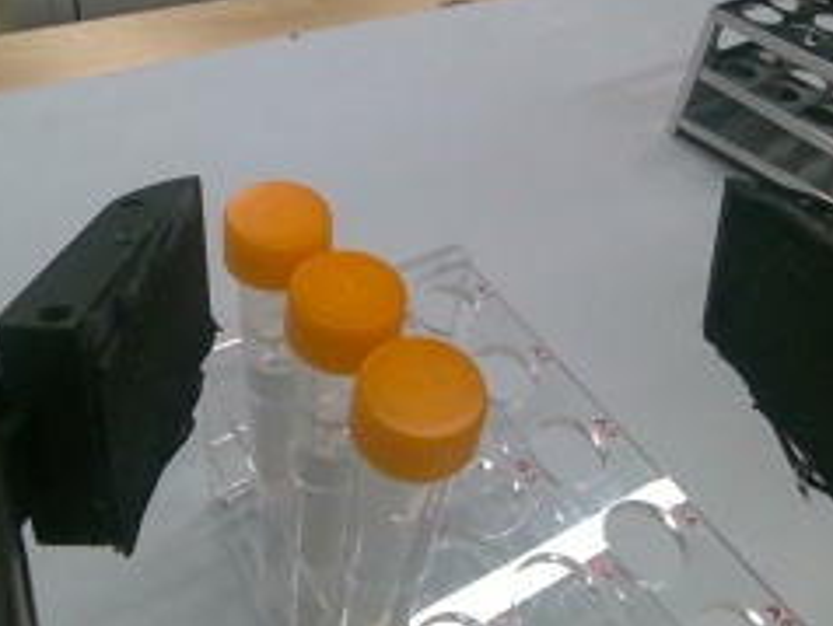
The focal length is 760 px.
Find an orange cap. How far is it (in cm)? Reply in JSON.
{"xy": [421, 400], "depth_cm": 11.4}
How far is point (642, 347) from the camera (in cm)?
28.8
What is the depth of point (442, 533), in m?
0.155
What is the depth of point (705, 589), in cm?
15.0
